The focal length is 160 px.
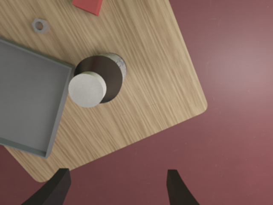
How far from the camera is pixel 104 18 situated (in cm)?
24.6

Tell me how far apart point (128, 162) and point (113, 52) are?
0.22m

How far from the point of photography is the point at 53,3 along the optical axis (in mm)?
239

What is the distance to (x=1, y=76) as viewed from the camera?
0.895 feet

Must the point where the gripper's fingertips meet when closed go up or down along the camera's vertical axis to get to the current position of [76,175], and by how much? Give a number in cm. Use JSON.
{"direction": "down", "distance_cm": 11.3}

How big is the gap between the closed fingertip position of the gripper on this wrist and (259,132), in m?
0.33

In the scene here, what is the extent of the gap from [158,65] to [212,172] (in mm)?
262

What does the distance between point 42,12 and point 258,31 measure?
34.0cm

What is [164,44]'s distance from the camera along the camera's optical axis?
25.9cm

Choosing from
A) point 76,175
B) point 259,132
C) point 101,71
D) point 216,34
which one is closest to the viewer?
point 101,71

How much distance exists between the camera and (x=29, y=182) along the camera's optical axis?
354 millimetres

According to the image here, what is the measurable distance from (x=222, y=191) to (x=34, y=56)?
469 millimetres

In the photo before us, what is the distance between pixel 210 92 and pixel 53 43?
0.28 meters

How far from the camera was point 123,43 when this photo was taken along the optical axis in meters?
0.26

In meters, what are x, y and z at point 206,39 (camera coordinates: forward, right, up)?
(0.257, 0.114, 0.101)

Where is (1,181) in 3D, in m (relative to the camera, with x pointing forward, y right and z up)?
(0.353, -0.301, -0.175)

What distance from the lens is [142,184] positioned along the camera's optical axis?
357 millimetres

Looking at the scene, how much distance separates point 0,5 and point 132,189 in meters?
0.41

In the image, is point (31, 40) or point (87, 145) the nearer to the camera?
point (31, 40)

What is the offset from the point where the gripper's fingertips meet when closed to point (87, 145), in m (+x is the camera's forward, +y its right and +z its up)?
(0.223, -0.089, -0.041)

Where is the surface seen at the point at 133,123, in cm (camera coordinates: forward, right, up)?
(30.6, -0.5, -4.1)

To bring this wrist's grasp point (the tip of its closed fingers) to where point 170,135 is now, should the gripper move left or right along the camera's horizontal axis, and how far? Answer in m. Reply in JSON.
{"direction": "right", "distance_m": 0.078}

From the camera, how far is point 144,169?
0.34 meters

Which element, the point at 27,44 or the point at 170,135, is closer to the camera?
the point at 27,44

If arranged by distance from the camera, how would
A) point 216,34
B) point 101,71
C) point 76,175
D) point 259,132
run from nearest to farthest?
1. point 101,71
2. point 216,34
3. point 259,132
4. point 76,175

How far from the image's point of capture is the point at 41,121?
30.1 centimetres
